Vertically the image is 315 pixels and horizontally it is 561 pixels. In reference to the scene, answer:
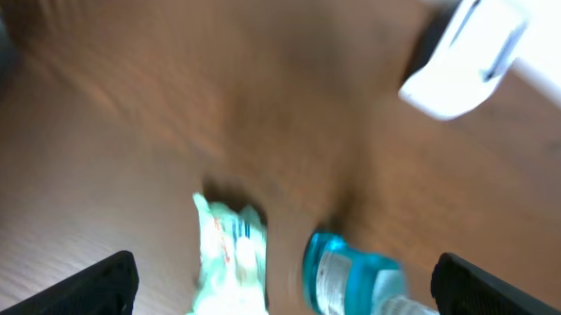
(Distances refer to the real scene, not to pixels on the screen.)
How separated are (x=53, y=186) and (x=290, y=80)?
25.5 centimetres

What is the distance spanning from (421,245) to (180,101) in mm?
329

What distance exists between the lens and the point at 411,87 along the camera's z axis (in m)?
0.370

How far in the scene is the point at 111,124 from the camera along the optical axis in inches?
11.49

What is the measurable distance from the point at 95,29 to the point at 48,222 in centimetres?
18.5

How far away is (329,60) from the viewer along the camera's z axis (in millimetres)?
366

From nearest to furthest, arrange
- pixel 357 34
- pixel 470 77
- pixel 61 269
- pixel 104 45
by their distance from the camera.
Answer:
pixel 61 269 → pixel 104 45 → pixel 470 77 → pixel 357 34

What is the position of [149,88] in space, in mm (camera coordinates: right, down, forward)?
(-130, -69, 305)

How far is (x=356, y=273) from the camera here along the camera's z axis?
0.239m

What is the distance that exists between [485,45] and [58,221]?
18.58 inches

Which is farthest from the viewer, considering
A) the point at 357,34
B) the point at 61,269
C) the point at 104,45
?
the point at 357,34

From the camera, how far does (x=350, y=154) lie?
361mm

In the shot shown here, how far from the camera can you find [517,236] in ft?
1.388

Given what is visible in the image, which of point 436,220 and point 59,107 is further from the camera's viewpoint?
point 436,220

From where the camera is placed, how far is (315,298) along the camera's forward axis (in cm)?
31.1

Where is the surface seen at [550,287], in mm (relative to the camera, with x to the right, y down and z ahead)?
(388, 187, 431)

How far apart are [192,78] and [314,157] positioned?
15.5 centimetres

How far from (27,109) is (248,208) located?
22.0 centimetres

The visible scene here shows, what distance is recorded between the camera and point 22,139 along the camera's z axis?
27.0 centimetres

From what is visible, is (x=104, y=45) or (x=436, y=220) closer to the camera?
(x=104, y=45)

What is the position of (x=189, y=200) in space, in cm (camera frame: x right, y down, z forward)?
(-9.0, 4.3, 30.4)

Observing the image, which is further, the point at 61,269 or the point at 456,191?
the point at 456,191

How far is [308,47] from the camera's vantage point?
360mm
